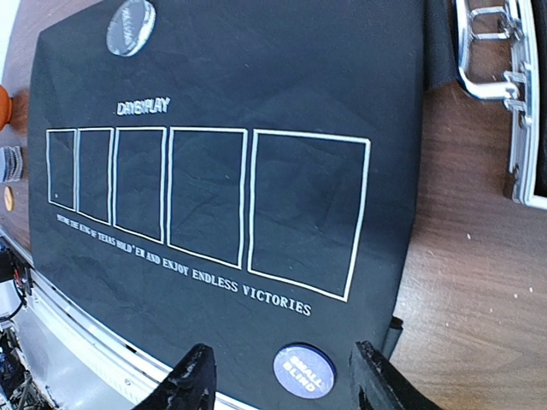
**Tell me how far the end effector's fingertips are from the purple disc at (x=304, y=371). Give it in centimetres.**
roughly 11.3 centimetres

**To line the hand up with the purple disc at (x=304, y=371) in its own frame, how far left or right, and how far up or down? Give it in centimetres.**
1.8 centimetres to the right and 9.5 centimetres down

